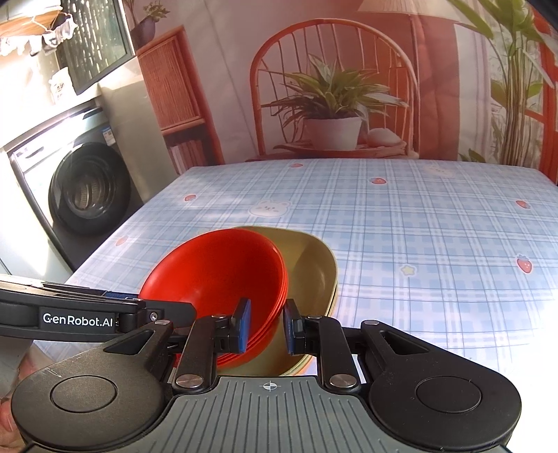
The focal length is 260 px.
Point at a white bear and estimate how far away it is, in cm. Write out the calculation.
Position in the image: (268, 208)
Edges: (250, 208), (288, 208)
Size in pixels = 288 - 250 = 38 px
Physical size ≈ 6.2 cm
Depth = focal length * physical size / size in pixels = 260 * 6.2 / 38 = 42.4 cm
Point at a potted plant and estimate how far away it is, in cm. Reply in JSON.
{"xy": [334, 99], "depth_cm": 53.9}
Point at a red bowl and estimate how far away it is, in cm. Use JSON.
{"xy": [221, 266], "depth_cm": 20.1}
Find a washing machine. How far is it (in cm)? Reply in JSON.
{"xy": [70, 170], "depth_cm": 97.5}
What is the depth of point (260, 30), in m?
0.467
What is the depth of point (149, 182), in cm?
141.1
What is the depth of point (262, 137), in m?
0.668
